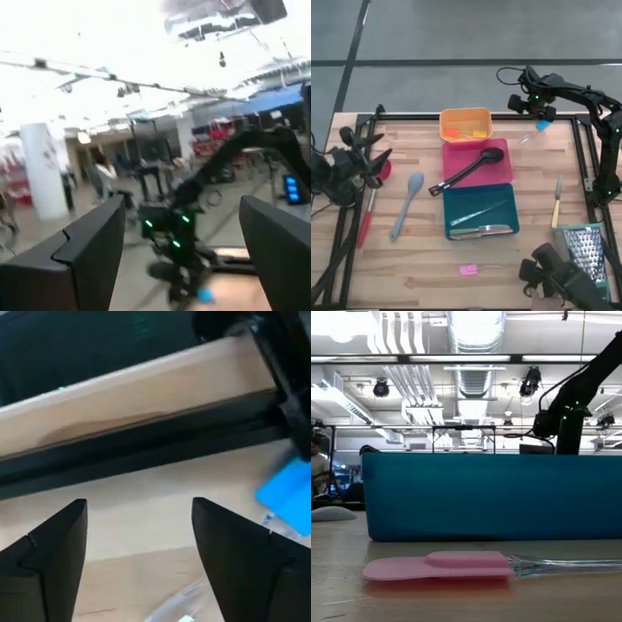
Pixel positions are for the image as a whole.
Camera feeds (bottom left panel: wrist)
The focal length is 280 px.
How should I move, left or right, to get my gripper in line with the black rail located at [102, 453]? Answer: Left, judging by the image.
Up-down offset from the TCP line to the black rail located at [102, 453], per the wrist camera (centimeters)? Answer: Target offset 1.5 centimetres up.
